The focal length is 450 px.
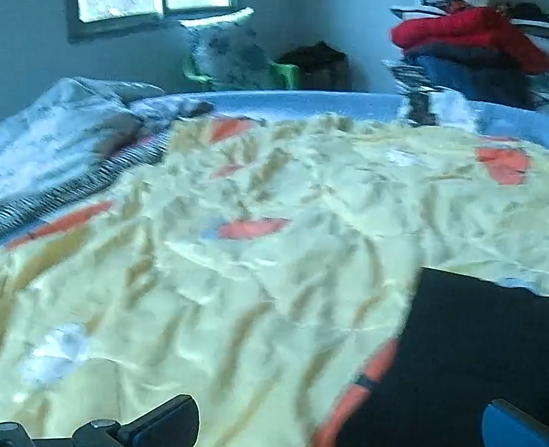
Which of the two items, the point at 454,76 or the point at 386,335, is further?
the point at 454,76

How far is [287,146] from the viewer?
684 millimetres

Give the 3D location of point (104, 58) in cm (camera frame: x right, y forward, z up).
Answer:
(-82.0, 189.1, 79.0)

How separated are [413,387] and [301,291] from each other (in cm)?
13.0

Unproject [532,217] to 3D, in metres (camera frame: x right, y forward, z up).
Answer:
(0.271, 0.414, 0.014)

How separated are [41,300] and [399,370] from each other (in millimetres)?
315

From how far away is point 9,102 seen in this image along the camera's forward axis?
5.223 feet

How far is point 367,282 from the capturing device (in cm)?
33.3

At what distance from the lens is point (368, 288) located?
1.070 ft

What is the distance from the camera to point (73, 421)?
23.4 cm

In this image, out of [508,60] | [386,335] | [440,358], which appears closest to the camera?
[440,358]

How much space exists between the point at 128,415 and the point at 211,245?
207mm

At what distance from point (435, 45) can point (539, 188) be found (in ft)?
4.68

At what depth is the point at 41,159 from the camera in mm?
853

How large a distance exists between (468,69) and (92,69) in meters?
1.62

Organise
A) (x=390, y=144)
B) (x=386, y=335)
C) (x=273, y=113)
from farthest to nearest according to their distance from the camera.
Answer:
(x=273, y=113), (x=390, y=144), (x=386, y=335)

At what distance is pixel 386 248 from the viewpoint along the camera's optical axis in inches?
14.92

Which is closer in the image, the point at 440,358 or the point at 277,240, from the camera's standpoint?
the point at 440,358

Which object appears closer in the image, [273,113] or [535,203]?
[535,203]

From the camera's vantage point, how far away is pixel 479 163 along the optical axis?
57.6cm

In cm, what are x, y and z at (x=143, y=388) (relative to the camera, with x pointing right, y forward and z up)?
(-8.6, 25.7, -9.9)

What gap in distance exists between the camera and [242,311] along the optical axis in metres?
0.32

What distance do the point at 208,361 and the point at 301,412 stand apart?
0.251 ft
